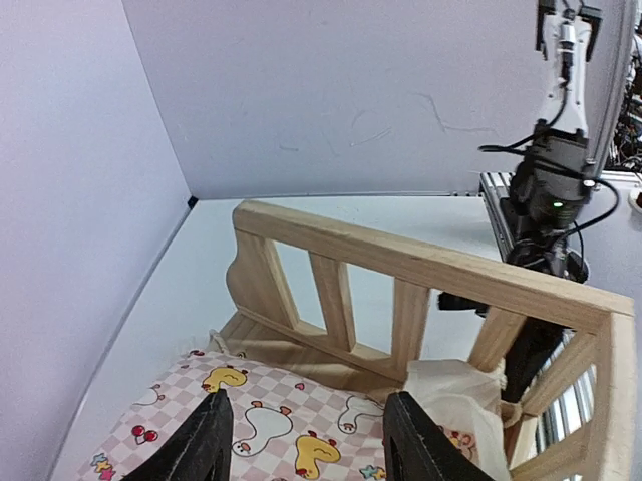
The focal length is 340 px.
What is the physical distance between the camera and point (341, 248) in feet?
0.815

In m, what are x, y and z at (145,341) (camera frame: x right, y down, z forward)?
(-0.301, 0.195, 0.553)

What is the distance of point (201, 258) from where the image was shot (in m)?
0.701

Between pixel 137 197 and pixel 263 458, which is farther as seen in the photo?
pixel 137 197

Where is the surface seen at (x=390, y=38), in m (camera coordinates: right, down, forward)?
(0.151, -0.371, 0.564)

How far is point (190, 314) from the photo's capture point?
587 millimetres

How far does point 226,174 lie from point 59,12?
1.811ft

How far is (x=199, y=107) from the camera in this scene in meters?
0.723

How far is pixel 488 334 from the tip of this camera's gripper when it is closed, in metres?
0.187

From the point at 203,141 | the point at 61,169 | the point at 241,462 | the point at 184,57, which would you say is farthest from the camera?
the point at 203,141

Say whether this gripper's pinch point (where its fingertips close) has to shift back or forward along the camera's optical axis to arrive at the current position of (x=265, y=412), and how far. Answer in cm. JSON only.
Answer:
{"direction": "forward", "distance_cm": 15.6}

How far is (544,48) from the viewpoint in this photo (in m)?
0.326

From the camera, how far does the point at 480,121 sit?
639mm

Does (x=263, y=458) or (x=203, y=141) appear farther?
(x=203, y=141)

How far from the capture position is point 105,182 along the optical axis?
1.931 feet

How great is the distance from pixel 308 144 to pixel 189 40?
0.356 m

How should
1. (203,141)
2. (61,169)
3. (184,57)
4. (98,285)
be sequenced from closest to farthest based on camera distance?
(61,169), (98,285), (184,57), (203,141)

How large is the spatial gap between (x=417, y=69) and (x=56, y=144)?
683 mm

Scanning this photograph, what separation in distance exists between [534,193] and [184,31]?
27.63 inches

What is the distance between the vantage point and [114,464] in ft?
0.631

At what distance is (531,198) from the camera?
25.6cm

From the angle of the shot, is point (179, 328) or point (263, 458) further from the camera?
point (179, 328)

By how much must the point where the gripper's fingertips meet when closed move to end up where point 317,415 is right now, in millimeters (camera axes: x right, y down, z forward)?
(5, 95, 160)

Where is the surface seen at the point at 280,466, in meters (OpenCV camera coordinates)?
(-0.022, 0.167, 0.206)

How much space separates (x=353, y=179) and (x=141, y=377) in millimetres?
611

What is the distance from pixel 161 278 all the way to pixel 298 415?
523mm

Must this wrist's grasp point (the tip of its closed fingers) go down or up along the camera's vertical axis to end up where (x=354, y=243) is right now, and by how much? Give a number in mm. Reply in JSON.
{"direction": "up", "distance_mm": 47}
